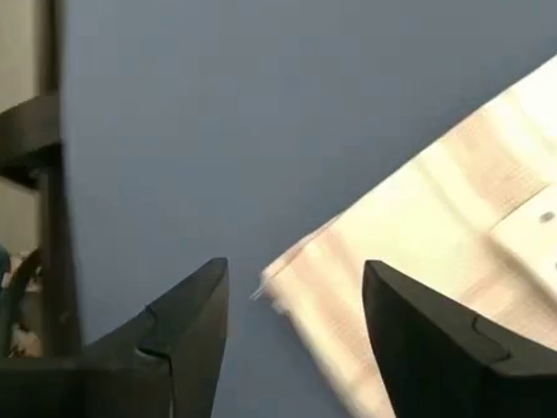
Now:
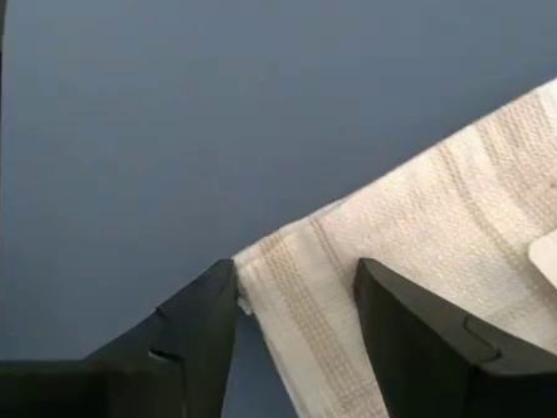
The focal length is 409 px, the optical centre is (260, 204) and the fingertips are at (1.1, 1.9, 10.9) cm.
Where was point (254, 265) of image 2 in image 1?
[283, 273]
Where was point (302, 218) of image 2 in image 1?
[317, 229]
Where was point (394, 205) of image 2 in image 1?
[387, 209]
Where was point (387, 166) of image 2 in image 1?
[379, 184]
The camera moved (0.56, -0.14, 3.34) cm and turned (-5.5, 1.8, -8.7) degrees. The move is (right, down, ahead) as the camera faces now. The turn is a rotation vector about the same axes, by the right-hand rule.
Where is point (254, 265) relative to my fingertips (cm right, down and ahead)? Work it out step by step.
In image 1: (283, 273)
Lens distortion: too large to triangulate
Estimated depth ≈ 10.7 cm
Right of the camera = (x - centre x) * depth / focal length = (254 - 260) * 10.7 / 409 = -0.2 cm
Down from the camera = (y - centre y) * depth / focal length = (265 - 204) * 10.7 / 409 = 1.6 cm
Offset = (right, down, depth) - fingertips = (-0.2, 1.6, 10.7) - (1.1, 1.9, 10.9) = (-1.3, -0.3, -0.2) cm
Between the fingers? yes
